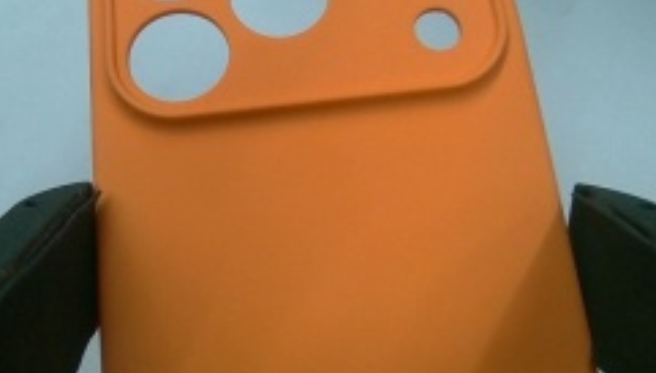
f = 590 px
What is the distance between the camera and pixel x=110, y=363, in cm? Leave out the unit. 8.1
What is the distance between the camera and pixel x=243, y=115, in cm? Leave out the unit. 8.8
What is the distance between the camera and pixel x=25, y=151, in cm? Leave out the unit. 24.3
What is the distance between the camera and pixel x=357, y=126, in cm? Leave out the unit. 8.9
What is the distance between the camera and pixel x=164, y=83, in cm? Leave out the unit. 25.8
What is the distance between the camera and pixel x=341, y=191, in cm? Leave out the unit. 8.7
